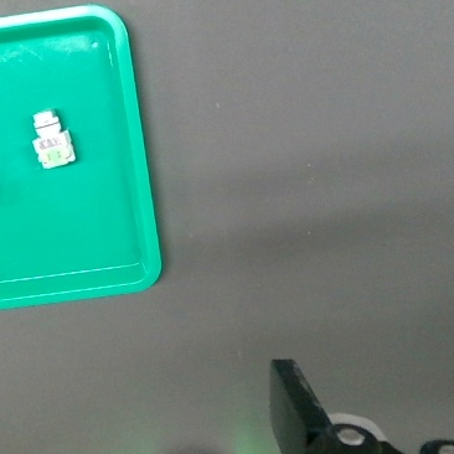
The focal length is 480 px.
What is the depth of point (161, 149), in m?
0.569
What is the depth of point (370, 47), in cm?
53.7
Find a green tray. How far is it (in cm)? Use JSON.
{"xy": [63, 233], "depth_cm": 59.7}
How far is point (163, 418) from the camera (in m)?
0.685
